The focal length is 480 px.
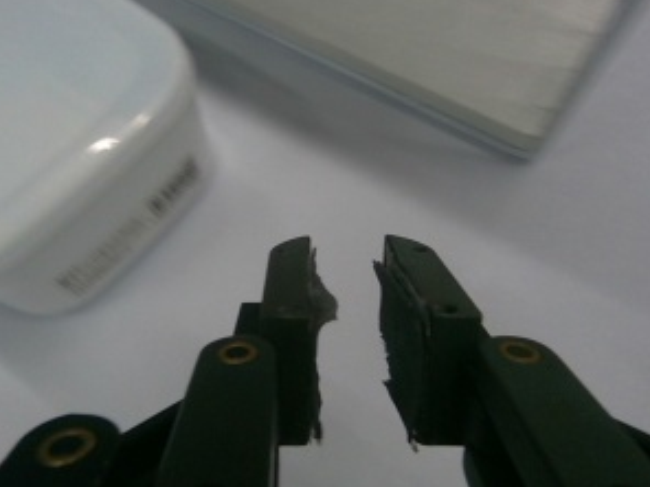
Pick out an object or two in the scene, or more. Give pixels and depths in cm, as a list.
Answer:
- container (7, 141): 14.5 cm

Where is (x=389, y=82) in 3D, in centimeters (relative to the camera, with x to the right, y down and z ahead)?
(3.0, -7.5, 22.3)

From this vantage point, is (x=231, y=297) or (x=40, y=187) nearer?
(x=40, y=187)

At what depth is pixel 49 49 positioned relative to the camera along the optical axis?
16.0 cm

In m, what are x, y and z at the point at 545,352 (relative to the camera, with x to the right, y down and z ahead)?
(0.034, 0.017, 0.075)

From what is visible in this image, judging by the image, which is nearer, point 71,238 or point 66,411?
point 71,238

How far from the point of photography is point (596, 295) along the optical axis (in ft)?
0.620

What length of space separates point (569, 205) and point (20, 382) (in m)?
0.233

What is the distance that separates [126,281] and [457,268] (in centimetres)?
13.6

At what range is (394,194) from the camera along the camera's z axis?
0.209 metres

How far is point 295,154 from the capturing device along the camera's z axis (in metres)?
0.219

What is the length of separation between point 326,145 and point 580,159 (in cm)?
11.3

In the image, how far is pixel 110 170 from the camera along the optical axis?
0.478 ft

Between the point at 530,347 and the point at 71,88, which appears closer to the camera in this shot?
the point at 530,347

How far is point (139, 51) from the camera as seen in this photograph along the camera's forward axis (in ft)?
0.519

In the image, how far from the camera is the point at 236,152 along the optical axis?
22.0cm

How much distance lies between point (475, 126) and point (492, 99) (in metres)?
0.013

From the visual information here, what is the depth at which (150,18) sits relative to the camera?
0.165 meters
